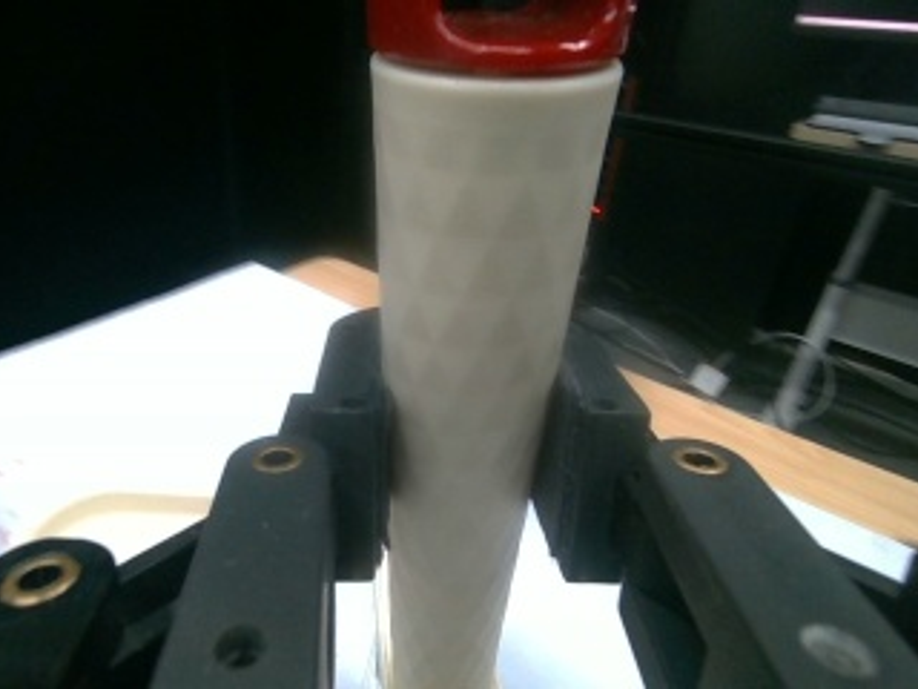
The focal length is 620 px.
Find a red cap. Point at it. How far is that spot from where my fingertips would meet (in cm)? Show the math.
Where the fingertips would meet: pixel (449, 392), depth ≈ 11.2 cm
Red cap: pixel (552, 35), depth ≈ 5.9 cm
Ahead = object depth − fingertip depth = 5.9 − 11.2 = -5.3 cm
Right of the fingertips ≈ 0.5 cm
Down from the fingertips ≈ -3.8 cm
Total distance = √(ahead² + right² + down²) = √((-5.3)² + 0.5² + (-3.8)²) = 6.5 cm
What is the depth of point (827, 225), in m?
1.360
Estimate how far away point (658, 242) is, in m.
1.768
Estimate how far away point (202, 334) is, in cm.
48.0
